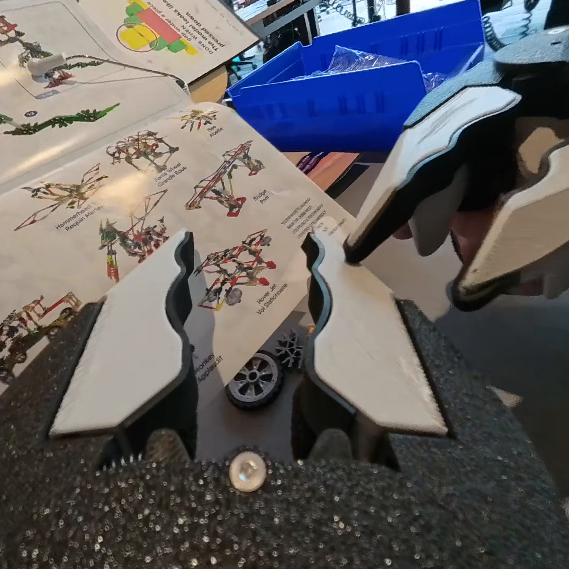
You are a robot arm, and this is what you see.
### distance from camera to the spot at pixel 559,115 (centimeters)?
Roughly 13.8 cm

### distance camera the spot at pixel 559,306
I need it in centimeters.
Roughly 22.9 cm

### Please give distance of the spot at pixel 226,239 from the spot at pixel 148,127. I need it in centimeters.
Roughly 8.9 cm

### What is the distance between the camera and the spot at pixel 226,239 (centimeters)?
Roughly 15.4 cm

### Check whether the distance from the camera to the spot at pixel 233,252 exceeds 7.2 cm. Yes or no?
Yes

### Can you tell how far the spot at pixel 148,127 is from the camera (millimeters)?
Roughly 175 mm

